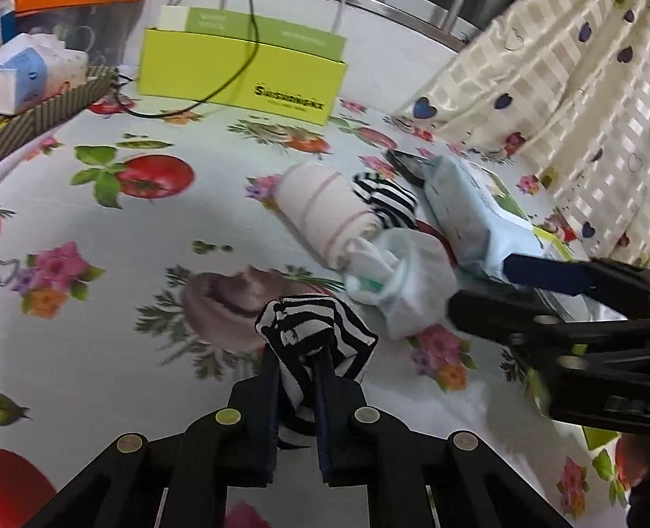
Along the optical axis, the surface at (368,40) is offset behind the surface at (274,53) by 15 centimeters.
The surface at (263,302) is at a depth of 18 centimeters.
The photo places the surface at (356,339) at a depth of 12 centimeters.
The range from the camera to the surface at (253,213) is 23 centimeters.
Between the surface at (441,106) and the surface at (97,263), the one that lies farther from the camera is the surface at (441,106).
